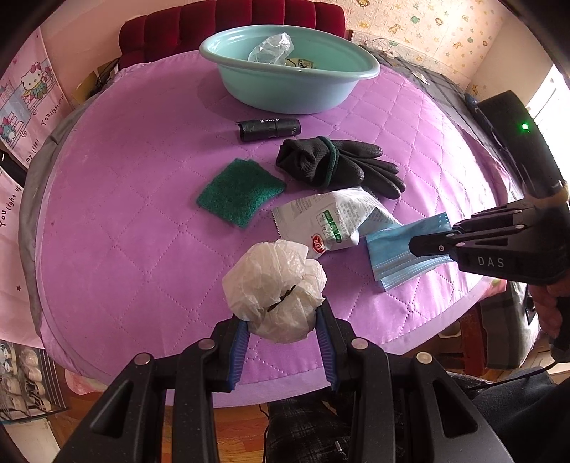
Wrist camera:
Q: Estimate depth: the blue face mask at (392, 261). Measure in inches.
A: The depth is 7.6 in.
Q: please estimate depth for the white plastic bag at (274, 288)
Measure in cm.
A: Close to 9.8 cm.
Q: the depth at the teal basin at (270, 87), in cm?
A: It's 21.5 cm away.
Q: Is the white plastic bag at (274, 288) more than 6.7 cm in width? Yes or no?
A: No
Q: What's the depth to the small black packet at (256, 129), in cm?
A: About 23.2 cm from the camera.
